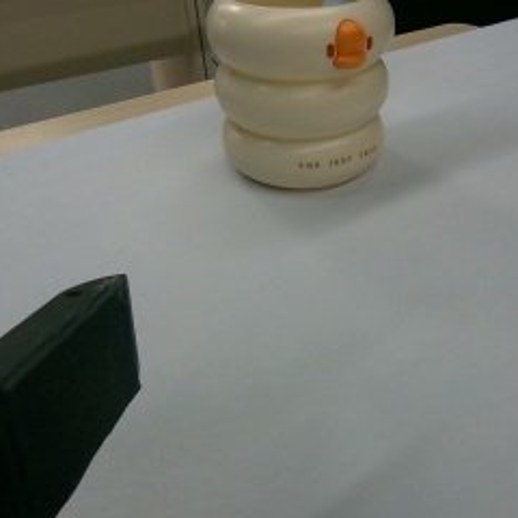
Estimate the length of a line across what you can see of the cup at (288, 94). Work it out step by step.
Physical span ≈ 9.6 cm
Edge pixels: (216, 94), (385, 94)
Span in the image = 385 − 216 = 169 px
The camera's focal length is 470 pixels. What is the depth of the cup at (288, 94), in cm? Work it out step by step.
Distance from the camera = focal length × physical span ÷ span in the image = 470 × 9.6 ÷ 169 = 26.7 cm
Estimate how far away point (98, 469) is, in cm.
15.6
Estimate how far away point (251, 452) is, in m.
0.161
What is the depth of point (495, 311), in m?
0.211
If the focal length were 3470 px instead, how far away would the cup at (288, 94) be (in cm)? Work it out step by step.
Distance from the camera = focal length × physical span ÷ span in the image = 3470 × 9.6 ÷ 169 = 197.1 cm
